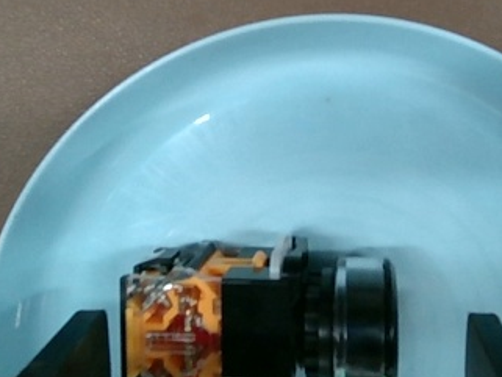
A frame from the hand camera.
- Which direction, right or left, would a robot push the orange switch located at (260, 323) to get it to the light blue plate located at (337, 129)?
a: left
b: right
- b
- Looking at the photo, should the gripper move up or down to increase its distance from the orange switch located at (260, 323)?
a: down
b: up
- a
- If the robot picked up the light blue plate located at (337, 129), which way would it have to carry it in the image to reach the orange switch located at (260, 323), down or up?
a: down
b: up
- a
